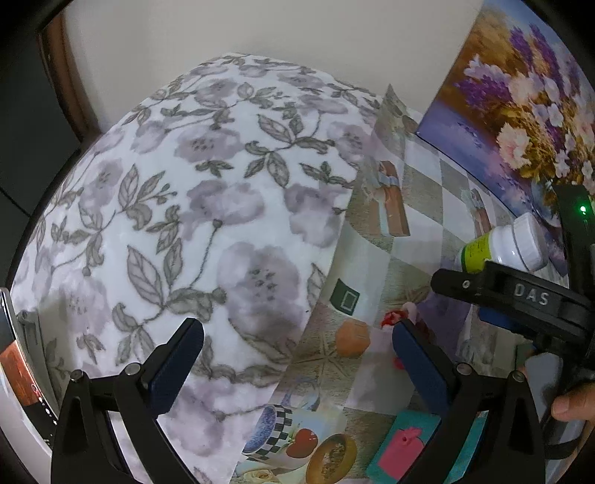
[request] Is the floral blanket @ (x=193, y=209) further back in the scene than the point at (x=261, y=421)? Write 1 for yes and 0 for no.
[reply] 1
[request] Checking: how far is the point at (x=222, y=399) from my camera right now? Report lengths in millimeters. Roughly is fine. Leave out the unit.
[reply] 131
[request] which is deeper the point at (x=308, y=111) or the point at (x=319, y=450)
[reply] point at (x=308, y=111)
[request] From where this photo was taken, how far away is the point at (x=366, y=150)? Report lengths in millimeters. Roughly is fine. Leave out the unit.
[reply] 209
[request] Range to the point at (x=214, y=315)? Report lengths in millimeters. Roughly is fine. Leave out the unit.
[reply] 151
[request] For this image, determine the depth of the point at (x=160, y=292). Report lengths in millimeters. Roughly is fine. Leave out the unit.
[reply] 149
